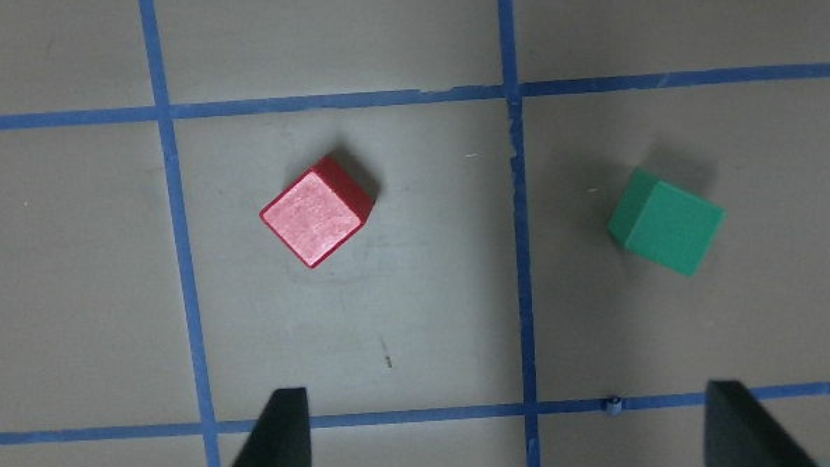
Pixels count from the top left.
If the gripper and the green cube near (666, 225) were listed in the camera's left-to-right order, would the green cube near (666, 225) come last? yes
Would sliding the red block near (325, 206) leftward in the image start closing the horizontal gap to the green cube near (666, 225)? no
